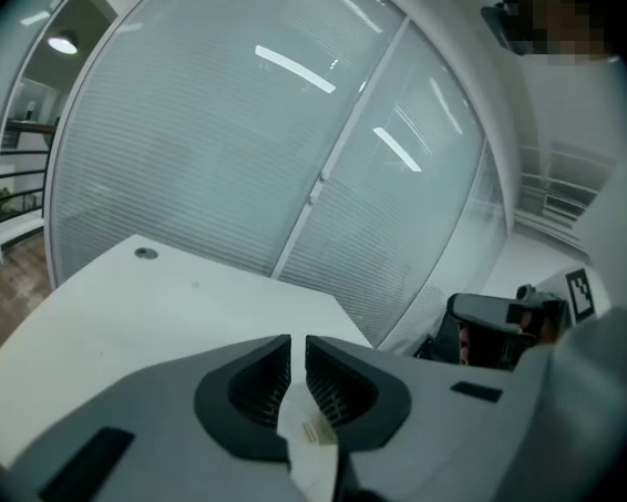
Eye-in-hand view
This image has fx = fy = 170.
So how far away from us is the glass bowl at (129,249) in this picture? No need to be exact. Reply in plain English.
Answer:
I can't answer that: there isn't a glass bowl in the photo.
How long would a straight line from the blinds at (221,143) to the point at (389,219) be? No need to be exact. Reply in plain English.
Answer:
Roughly 808 mm in a straight line.
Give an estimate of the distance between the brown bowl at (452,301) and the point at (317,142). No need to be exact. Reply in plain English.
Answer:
I'd need a view that shows the brown bowl, and this one doesn't.
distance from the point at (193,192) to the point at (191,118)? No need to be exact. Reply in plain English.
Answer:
Somewhere around 255 mm.
